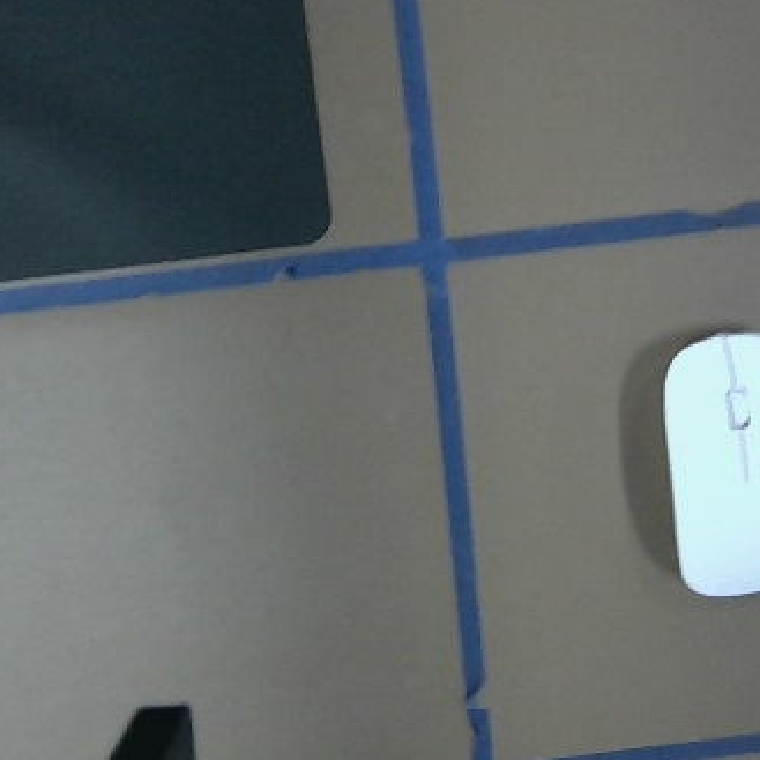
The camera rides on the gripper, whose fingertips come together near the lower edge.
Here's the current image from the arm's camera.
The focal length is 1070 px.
> How far does the white mouse sit to either side of the jaws (metres)?
right: 0.107 metres
> What's the along-axis gap between the gripper tips and the white mouse (metres)?
0.267 metres
